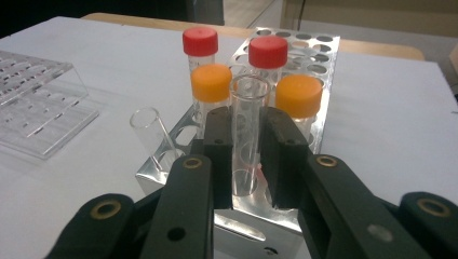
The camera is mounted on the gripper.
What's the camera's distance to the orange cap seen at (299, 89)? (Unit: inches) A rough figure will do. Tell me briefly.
4 inches from the camera.

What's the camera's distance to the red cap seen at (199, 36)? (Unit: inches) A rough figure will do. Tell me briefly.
5 inches from the camera.

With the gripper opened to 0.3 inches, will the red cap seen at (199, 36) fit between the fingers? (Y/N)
N

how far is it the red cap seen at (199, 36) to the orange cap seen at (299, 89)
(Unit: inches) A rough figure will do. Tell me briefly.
My estimate is 3 inches.

